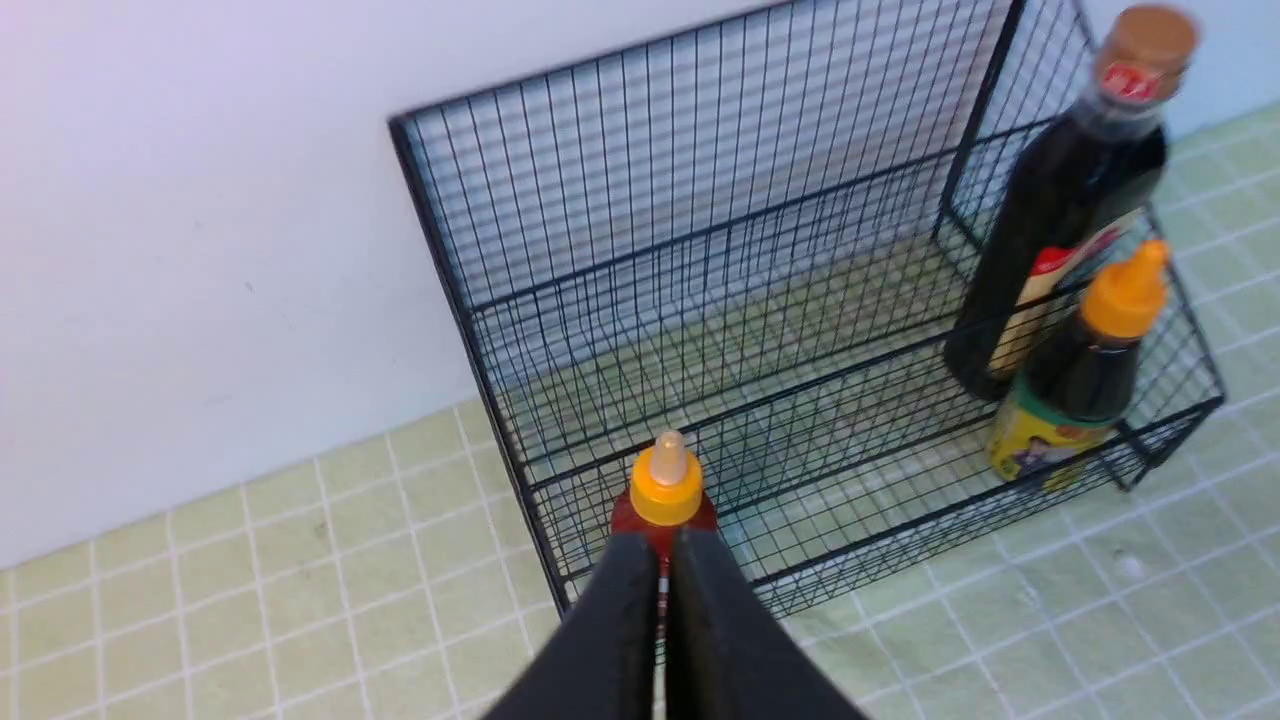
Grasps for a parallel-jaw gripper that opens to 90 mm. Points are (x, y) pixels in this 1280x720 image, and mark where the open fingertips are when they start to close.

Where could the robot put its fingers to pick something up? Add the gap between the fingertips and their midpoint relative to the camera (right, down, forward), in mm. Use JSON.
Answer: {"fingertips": [[1086, 248], [1153, 366]], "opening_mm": 69, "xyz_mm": [220, -31, 421]}

